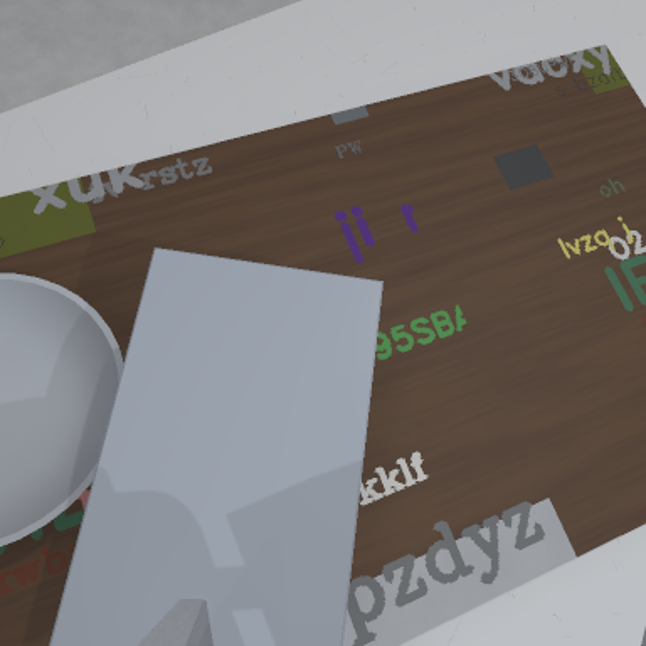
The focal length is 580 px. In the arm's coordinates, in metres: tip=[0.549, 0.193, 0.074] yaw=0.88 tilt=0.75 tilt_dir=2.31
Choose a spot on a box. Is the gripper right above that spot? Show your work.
Box: pixel (229, 458)
Where the gripper would land if lowered vertically: (358, 572)
Offset right in the image ≈ -0.051 m
Offset up in the image ≈ 0.040 m
Image right, in the arm's axes = (cos(yaw), sin(yaw)) = (cos(0.88), sin(0.88)) = (0.637, 0.771)
Image up, in the arm's axes = (-sin(yaw), cos(yaw)) = (-0.771, 0.637)
Move = offset right * image right + offset up * image up = -0.051 * (0.637, 0.771) + 0.040 * (-0.771, 0.637) = (-0.063, -0.014) m
Target = tip + move = (0.549, 0.193) + (-0.063, -0.014) = (0.486, 0.179) m
Distance to move = sqrt((-0.063)^2 + (-0.014)^2) = 0.065 m
Lined up (within 0.02 m)? 0.065 >= 0.02, so no
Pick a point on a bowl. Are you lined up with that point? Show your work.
Bowl: pixel (21, 406)
Where the gripper would land if lowered vertically: (358, 572)
Offset right in the image ≈ -0.155 m
Offset up in the image ≈ 0.071 m
Image right, in the arm's axes = (cos(yaw), sin(yaw)) = (cos(0.88), sin(0.88)) = (0.637, 0.771)
Image up, in the arm's axes = (-sin(yaw), cos(yaw)) = (-0.771, 0.637)
Move = offset right * image right + offset up * image up = -0.155 * (0.637, 0.771) + 0.071 * (-0.771, 0.637) = (-0.153, -0.074) m
Target = tip + move = (0.549, 0.193) + (-0.153, -0.074) = (0.396, 0.119) m
Distance to move = sqrt((-0.153)^2 + (-0.074)^2) = 0.170 m
Lined up (within 0.02 m)? 0.170 >= 0.02, so no
